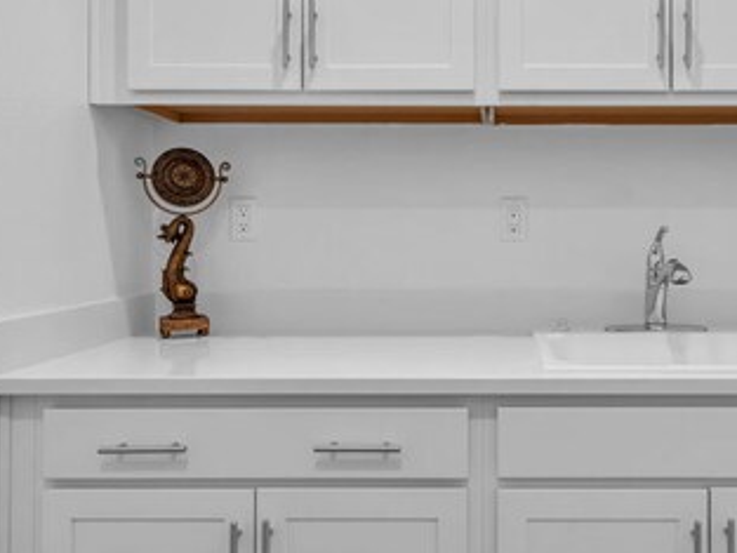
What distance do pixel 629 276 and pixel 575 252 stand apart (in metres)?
0.16

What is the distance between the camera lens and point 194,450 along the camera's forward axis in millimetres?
1477

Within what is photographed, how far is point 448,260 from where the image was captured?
80.0 inches

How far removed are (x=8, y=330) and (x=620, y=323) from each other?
1.39m

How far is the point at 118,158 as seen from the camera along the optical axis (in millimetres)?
1978

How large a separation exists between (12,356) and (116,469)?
0.94 ft

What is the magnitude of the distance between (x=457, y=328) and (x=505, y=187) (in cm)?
39

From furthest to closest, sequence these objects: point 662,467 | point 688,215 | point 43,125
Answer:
point 688,215 → point 43,125 → point 662,467

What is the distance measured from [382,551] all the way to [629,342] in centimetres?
82

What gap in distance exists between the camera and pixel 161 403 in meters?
1.49

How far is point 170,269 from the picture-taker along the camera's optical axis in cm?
199

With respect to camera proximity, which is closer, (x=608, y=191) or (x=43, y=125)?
(x=43, y=125)

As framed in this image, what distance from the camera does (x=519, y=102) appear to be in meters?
1.70

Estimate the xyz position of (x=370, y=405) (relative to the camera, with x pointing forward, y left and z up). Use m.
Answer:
(1.44, -0.01, -0.24)

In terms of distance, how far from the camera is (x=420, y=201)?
80.0 inches

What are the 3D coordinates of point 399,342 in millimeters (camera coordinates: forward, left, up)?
(1893, -81, -158)

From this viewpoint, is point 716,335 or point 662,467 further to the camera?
point 716,335

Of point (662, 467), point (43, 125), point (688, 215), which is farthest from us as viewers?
point (688, 215)

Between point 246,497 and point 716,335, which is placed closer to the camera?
point 246,497

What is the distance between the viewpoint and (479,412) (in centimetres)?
143

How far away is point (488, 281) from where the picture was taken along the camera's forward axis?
2020mm

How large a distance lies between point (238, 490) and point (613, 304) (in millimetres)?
1057

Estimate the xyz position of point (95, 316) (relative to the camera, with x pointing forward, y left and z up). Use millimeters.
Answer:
(1850, 603, -86)
